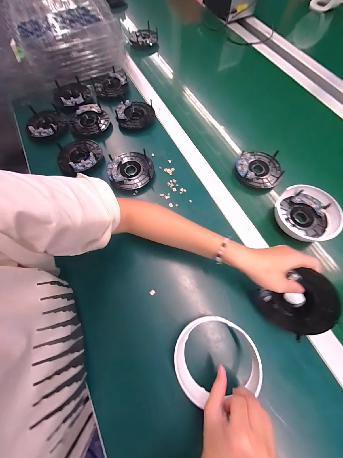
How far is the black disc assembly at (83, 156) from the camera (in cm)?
44.7
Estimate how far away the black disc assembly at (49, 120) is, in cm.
48.5
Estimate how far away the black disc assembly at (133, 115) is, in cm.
49.8
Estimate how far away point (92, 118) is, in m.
0.477
